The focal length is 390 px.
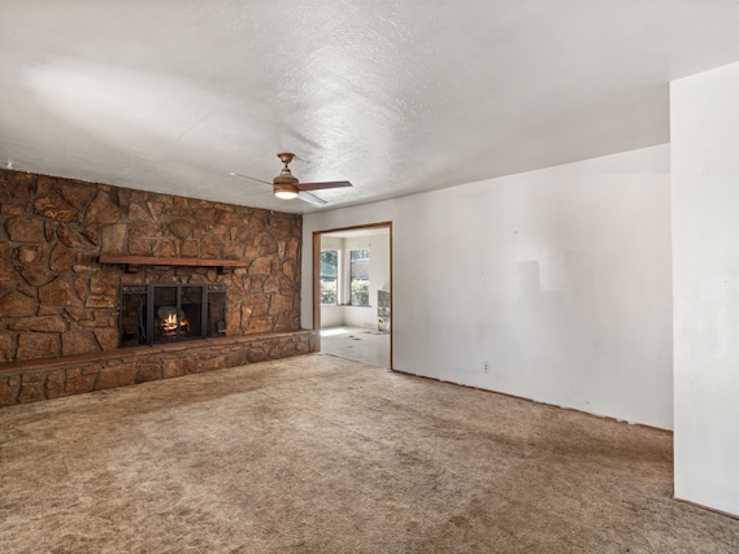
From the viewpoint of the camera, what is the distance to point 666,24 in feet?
5.47

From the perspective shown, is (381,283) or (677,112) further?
(381,283)

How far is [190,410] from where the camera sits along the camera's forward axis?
12.3ft

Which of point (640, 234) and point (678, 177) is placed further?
point (640, 234)

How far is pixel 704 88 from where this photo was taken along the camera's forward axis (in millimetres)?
2085

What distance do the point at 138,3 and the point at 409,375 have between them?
4.46 meters

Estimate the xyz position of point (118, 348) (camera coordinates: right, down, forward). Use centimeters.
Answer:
(-311, 89, 494)

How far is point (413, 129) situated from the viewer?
2.89 meters

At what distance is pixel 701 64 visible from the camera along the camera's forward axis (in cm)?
199

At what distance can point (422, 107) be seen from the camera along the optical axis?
8.23ft

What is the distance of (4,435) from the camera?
318cm

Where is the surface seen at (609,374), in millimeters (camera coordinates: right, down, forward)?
(2179, 882, 3419)

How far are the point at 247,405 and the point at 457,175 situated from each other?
3.23m

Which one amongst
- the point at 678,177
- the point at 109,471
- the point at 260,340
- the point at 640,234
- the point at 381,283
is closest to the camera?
the point at 678,177

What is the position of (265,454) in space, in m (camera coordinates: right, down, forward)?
(-0.73, 1.26, 2.78)

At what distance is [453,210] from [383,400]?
7.74 feet

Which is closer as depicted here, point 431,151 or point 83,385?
point 431,151

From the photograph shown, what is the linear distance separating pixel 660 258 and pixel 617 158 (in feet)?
3.16

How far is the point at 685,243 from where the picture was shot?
2144mm

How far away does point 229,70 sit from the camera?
212 cm

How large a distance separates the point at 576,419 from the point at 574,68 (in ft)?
9.37

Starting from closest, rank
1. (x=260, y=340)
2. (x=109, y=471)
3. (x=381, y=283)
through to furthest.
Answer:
1. (x=109, y=471)
2. (x=260, y=340)
3. (x=381, y=283)

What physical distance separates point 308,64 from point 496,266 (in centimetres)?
300
